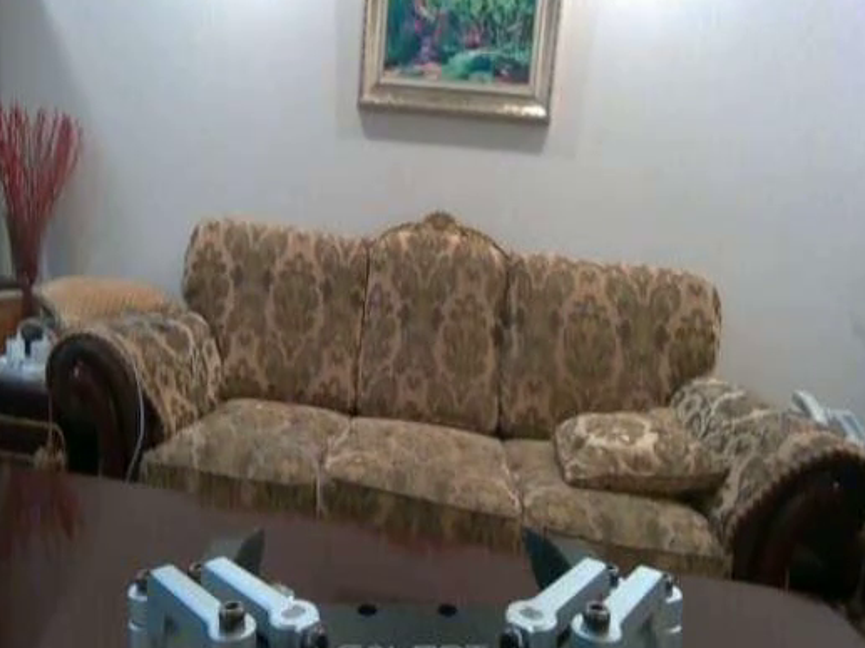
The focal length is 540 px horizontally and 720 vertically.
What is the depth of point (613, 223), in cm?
225.0
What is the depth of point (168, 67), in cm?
242.9
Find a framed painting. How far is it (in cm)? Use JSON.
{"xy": [459, 24], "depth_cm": 225.1}
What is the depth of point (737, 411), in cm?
159.3
